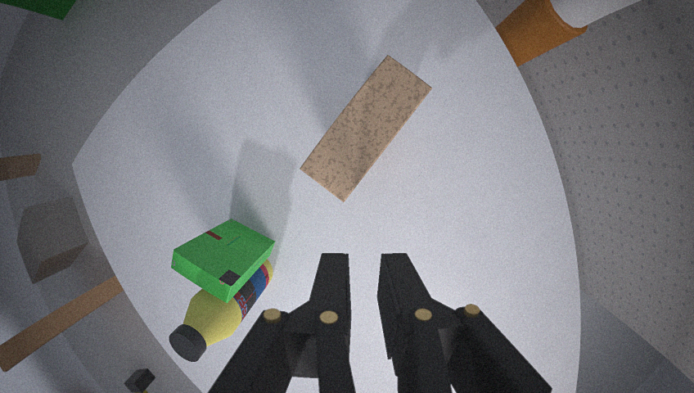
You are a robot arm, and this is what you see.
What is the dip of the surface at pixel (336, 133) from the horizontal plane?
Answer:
0°
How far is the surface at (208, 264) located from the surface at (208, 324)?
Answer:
5 centimeters
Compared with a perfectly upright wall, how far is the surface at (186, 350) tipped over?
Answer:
90°
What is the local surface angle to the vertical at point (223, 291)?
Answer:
90°
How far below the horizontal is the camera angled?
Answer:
80°
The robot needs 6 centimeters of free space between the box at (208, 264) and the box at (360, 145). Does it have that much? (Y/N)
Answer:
Y
